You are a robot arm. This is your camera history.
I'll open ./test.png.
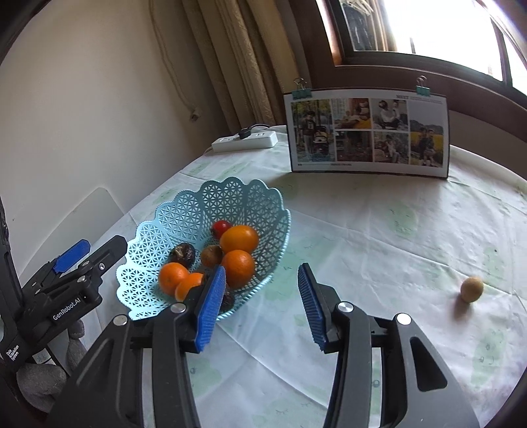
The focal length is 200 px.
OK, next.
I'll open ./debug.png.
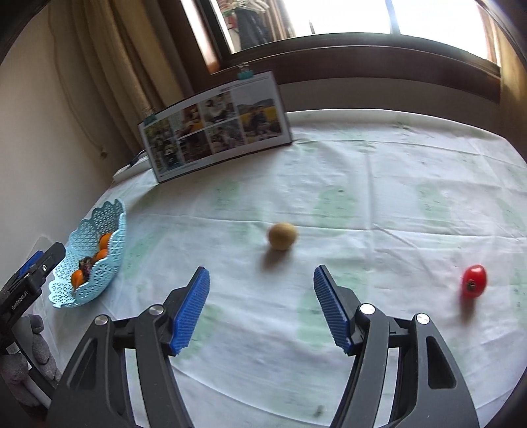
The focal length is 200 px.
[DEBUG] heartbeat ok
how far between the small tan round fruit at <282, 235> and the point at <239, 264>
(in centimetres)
5.1 centimetres.

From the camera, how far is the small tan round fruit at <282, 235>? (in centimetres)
18.1 centimetres.

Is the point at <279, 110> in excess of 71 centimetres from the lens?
Nope.

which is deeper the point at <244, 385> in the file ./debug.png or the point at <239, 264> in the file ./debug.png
The point at <239, 264> in the file ./debug.png.

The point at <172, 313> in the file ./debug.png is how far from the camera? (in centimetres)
7.3 centimetres.

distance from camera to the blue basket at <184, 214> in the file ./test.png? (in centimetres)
28.6 centimetres.

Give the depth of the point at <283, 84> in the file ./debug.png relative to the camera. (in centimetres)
58.8 centimetres.

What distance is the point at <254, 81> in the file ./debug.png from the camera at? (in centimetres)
29.4 centimetres.

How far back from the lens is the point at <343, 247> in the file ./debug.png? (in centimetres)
17.3 centimetres.

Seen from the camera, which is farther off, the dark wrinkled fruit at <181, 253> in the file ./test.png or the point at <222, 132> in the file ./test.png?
The point at <222, 132> in the file ./test.png.

